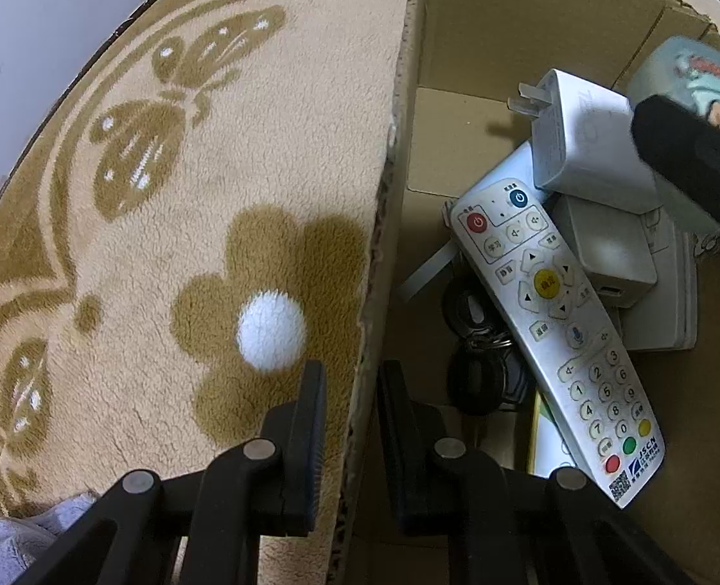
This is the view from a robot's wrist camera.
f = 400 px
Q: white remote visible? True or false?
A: True.
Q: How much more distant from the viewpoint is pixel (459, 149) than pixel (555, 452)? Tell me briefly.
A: The gap is 0.050 m.
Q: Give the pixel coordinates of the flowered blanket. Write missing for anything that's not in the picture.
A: (131, 238)
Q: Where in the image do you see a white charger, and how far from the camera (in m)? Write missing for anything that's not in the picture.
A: (587, 142), 0.130 m
